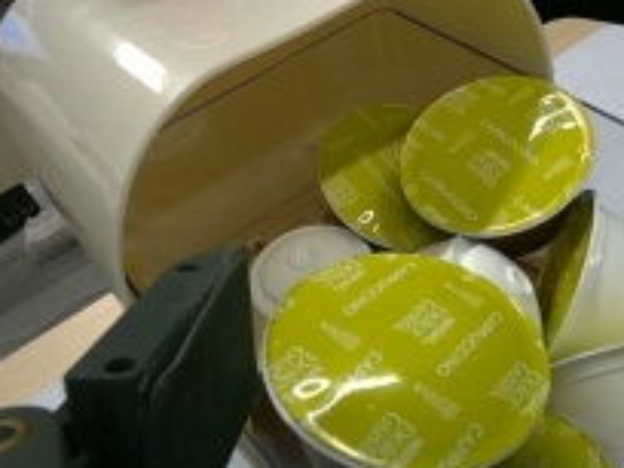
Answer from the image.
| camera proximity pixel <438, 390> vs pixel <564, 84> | Pixel <438, 390>. |
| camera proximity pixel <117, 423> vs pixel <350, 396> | Pixel <117, 423>. |
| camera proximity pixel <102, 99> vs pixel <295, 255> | Pixel <102, 99>. |
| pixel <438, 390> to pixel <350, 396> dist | 1.6 cm. |
